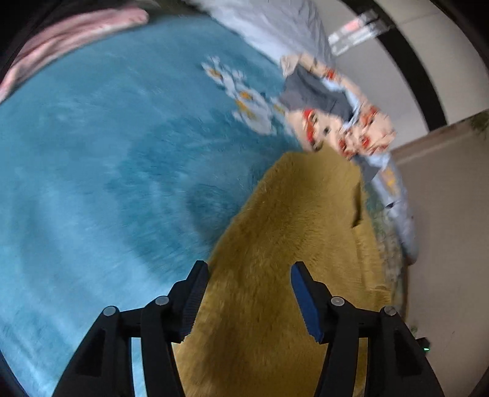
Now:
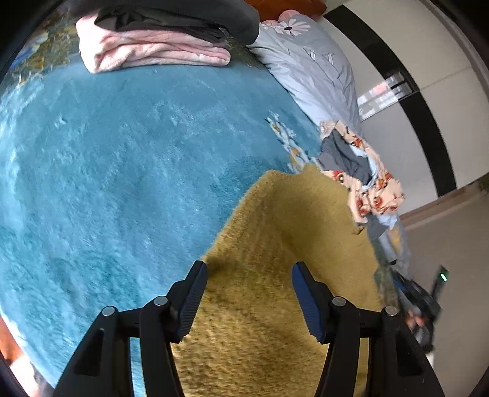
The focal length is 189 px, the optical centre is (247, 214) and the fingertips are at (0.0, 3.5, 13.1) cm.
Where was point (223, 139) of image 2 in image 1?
[128, 112]
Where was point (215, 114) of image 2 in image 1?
[119, 84]
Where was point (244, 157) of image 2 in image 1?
[158, 124]
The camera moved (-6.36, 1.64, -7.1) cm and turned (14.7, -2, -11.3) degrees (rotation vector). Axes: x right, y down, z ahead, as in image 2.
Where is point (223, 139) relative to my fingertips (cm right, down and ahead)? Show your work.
Same point in image 1: (128, 112)
Lens distortion: too large to triangulate
Depth ≈ 23.8 cm
Right of the camera ≈ -3.2 cm
Down from the camera ≈ -10.1 cm
Offset = (right, down, depth) - fingertips = (-3.2, -10.1, 23.8) - (0.0, 3.5, 13.1) = (-3.2, -13.6, 10.7) cm
Between the fingers? no
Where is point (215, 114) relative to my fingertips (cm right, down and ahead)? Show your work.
Same point in image 1: (119, 84)
Lens distortion: too large to triangulate
Depth ≈ 24.6 cm
Right of the camera ≈ -4.7 cm
Down from the camera ≈ -14.7 cm
Offset = (right, down, depth) - fingertips = (-4.7, -14.7, 24.6) - (0.0, 3.5, 13.1) = (-4.7, -18.2, 11.5) cm
Between the fingers? no
